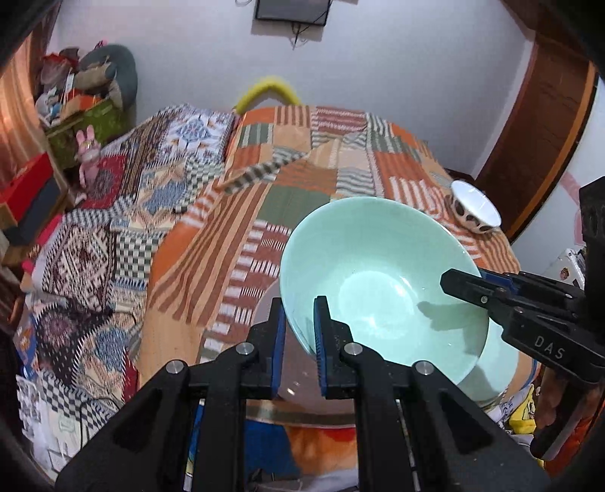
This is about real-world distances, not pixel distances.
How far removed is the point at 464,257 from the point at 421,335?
0.068m

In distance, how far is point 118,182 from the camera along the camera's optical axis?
521 mm

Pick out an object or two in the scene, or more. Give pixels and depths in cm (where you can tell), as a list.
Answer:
- wall (287, 62): 106.7 cm
- wooden door (536, 132)
- quilt (302, 181): 43.1 cm
- mint-green bowl (382, 280): 17.8 cm

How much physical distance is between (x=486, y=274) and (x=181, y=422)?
0.660ft

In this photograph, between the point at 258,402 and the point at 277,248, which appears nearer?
the point at 258,402

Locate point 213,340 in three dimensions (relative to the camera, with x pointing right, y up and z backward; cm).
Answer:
(-10.0, -10.4, -22.6)

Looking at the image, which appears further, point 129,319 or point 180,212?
point 180,212

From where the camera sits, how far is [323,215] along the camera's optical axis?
0.156 meters

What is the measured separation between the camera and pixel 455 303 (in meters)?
0.144

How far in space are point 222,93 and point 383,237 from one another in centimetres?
145.5

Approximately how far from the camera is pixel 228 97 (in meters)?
1.177

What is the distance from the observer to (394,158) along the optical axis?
58.0 cm

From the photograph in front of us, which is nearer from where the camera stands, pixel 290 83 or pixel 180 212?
pixel 180 212

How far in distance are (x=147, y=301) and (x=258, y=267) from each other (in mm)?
171

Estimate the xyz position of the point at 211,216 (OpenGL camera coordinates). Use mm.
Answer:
(-167, 52, -399)

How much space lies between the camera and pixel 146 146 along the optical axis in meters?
0.545

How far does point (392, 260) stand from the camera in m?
0.181

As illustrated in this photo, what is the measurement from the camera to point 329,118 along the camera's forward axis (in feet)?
2.291
